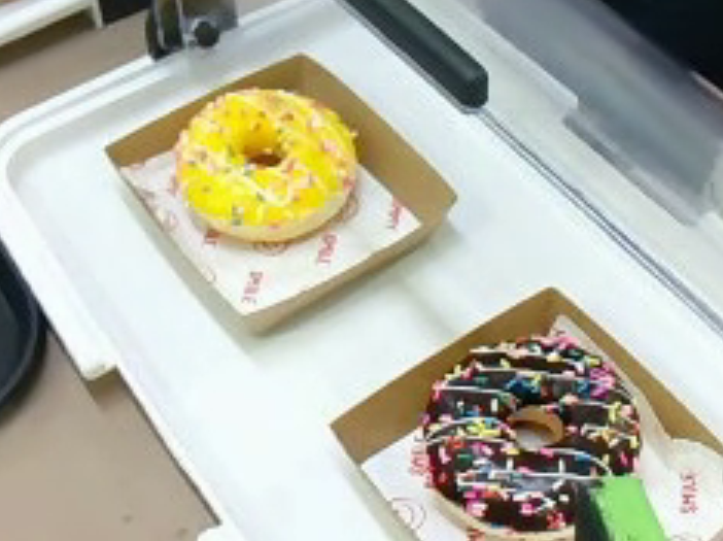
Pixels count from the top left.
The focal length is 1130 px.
Hey, how wide's the yellow donut?
A. 9.3 cm
B. 19.5 cm
-> A.
depth of the yellow donut
A. 130.8 cm
B. 59.7 cm
C. 286.3 cm
-> B.
